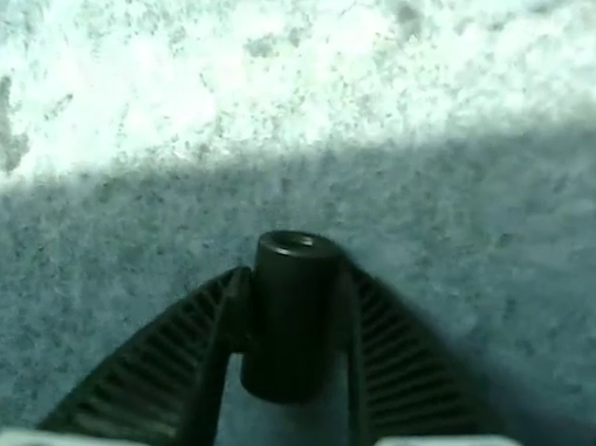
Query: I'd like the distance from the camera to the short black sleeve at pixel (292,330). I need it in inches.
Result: 4.5 inches
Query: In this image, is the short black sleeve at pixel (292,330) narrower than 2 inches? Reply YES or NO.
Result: YES
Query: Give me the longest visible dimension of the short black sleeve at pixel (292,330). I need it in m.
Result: 0.039 metres
